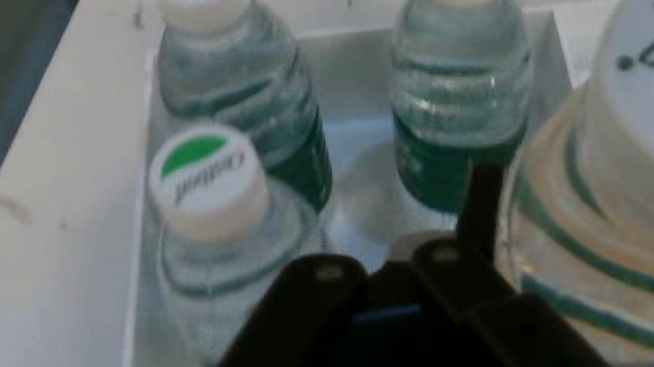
Question: With x growing to the right, is centre_x minus the white-and-green Cestbon cap at pixel [206, 181]'s x greater than zero? Format: JSON
Answer: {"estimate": "yes"}

Question: Of left or right, which half of the picture lacks the white-and-green Cestbon cap at pixel [206, 181]? Format: JSON
Answer: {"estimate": "right"}

